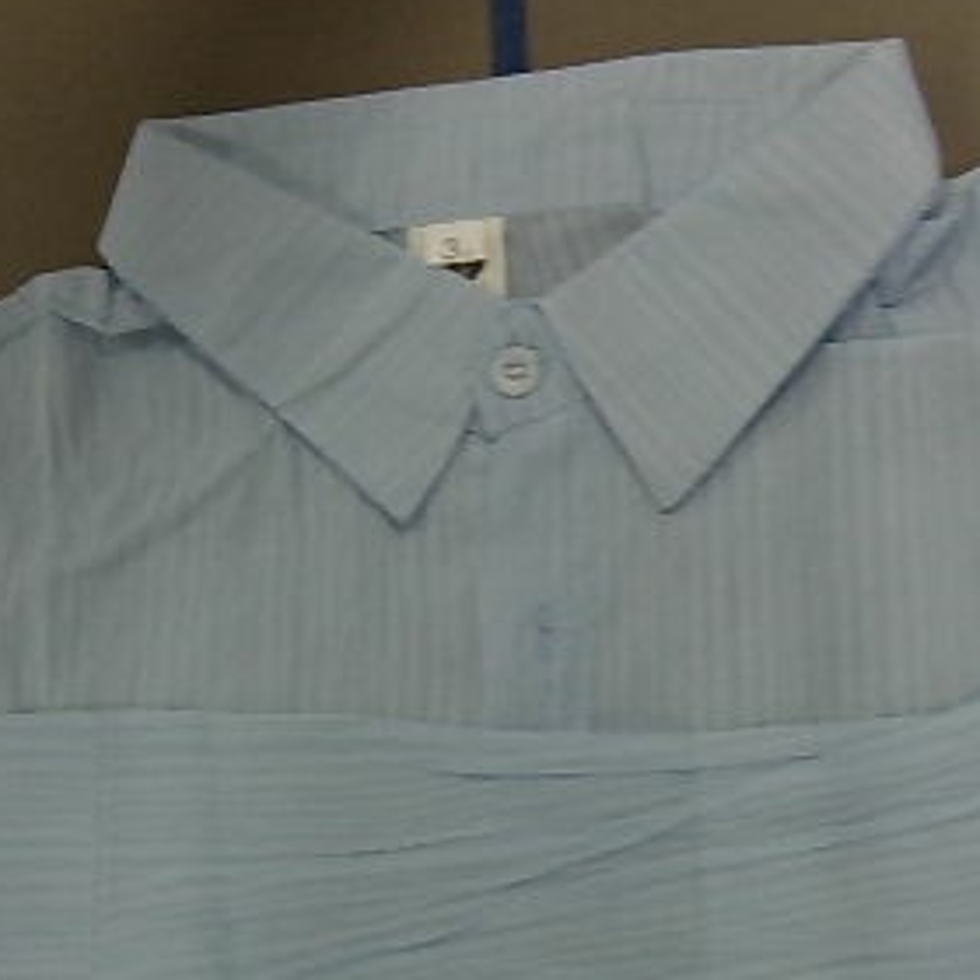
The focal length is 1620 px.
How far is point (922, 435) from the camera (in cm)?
38.0
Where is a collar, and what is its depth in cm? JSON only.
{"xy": [782, 162], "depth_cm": 39.5}
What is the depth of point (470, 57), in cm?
42.9
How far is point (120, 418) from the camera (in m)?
0.431
